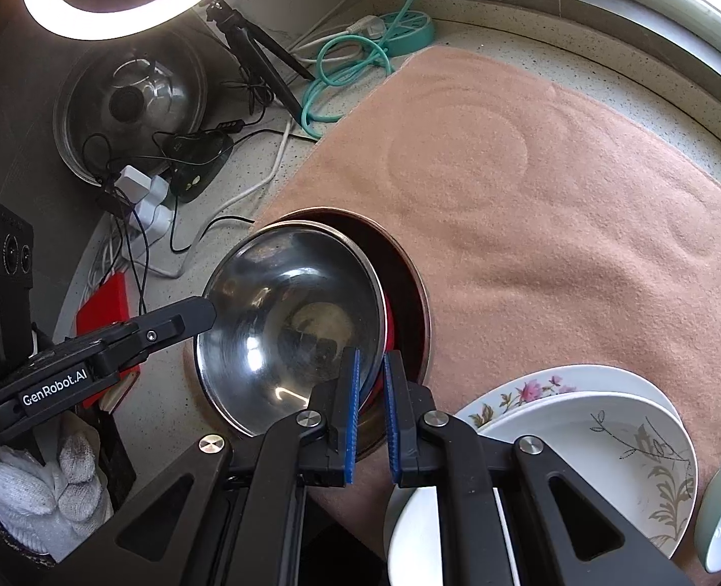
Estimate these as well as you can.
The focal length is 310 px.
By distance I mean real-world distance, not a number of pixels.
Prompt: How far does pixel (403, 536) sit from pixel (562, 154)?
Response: 272 millimetres.

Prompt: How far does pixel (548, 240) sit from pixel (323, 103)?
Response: 299 millimetres.

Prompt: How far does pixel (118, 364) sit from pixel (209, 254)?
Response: 236 millimetres.

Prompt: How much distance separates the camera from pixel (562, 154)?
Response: 185 millimetres.

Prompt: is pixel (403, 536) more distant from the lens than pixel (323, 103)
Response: No.

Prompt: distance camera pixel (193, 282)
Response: 335 millimetres.

